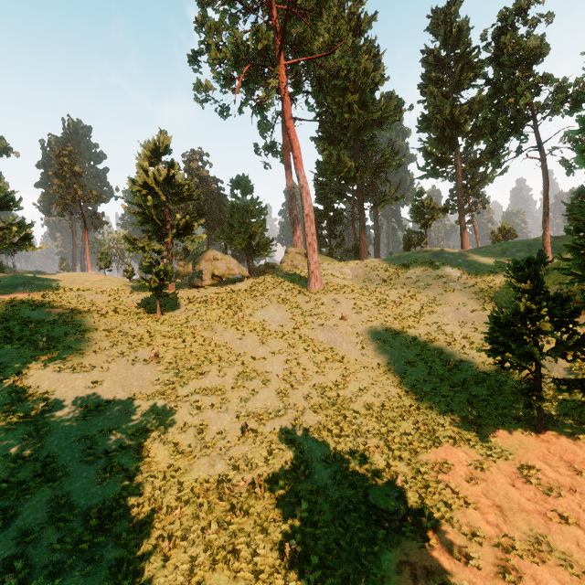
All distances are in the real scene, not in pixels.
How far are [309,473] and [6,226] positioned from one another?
35340 mm

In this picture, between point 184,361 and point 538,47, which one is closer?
point 184,361

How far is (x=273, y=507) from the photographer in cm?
1148

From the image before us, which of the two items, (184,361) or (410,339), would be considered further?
(410,339)

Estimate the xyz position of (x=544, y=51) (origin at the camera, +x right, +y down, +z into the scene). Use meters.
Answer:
(20.97, -20.06, 24.36)

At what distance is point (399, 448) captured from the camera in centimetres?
1444

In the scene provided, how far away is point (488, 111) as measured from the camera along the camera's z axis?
28.1m

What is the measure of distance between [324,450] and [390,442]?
11.6ft

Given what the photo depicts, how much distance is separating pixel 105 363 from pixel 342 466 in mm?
14420

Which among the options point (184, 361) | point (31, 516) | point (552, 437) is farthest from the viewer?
point (184, 361)

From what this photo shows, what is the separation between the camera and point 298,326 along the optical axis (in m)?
24.0

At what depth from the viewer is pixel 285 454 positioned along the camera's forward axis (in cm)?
1368

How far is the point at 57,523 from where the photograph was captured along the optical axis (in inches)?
382

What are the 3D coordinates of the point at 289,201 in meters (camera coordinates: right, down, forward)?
(-0.51, -14.55, 46.78)

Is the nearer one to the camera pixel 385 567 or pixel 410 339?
pixel 385 567

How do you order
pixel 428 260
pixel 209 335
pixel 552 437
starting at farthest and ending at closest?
pixel 428 260 > pixel 209 335 > pixel 552 437

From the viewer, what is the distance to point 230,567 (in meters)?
9.12

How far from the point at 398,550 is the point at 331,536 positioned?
2.34m

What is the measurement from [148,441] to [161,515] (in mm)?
3956

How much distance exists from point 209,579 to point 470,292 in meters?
29.0

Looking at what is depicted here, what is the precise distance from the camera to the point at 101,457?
12484 millimetres

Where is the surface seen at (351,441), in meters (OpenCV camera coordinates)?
(2.91, 7.34, 14.45)

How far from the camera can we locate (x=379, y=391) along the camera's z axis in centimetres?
1836
